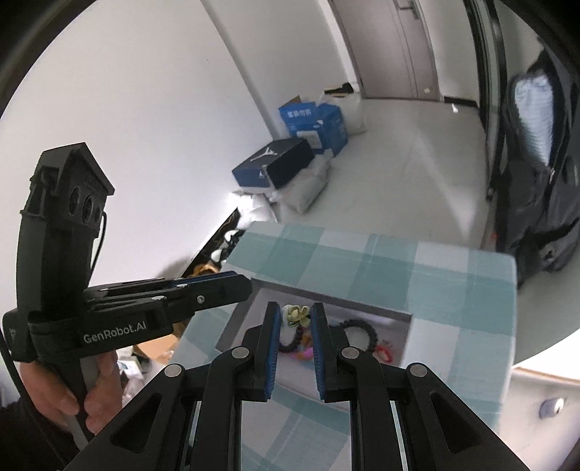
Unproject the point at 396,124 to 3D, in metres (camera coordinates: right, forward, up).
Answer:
(0.749, 1.347, 0.944)

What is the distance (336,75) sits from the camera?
156.4 cm

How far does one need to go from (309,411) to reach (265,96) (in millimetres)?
1432

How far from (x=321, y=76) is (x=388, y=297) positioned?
74.86 inches

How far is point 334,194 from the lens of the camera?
106.4 centimetres

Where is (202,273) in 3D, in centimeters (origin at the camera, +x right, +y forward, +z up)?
(-40.7, 91.6, -9.8)

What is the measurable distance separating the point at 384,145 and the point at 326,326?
4.665ft

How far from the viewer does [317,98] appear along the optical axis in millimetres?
1445

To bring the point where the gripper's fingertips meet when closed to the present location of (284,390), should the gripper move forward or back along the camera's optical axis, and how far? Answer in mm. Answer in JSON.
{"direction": "forward", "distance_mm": 92}

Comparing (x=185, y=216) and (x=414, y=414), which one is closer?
(x=414, y=414)

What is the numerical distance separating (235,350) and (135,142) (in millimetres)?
983

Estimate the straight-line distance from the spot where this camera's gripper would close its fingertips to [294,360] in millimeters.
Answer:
141

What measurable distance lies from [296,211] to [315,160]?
0.995 feet

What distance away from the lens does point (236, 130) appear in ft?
3.337

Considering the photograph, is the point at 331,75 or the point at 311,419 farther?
the point at 331,75

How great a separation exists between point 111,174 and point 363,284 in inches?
37.42

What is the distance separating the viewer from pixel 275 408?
0.690 feet

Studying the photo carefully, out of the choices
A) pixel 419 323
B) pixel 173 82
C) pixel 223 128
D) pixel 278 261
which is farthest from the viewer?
pixel 223 128

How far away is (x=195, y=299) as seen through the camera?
0.120 metres

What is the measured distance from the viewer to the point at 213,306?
131mm

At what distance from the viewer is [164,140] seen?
0.757 m

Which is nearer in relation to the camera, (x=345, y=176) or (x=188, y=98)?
(x=188, y=98)

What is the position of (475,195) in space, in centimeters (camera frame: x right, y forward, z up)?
(82.2, 75.9, 25.8)

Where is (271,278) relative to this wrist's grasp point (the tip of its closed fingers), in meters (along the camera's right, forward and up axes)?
(-0.037, 0.197, -0.003)

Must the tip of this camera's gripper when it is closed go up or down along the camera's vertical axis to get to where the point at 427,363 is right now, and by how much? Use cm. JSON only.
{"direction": "down", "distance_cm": 8.1}

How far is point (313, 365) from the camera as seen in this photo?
228 millimetres

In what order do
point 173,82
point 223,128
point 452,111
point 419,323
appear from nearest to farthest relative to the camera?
point 419,323, point 173,82, point 223,128, point 452,111
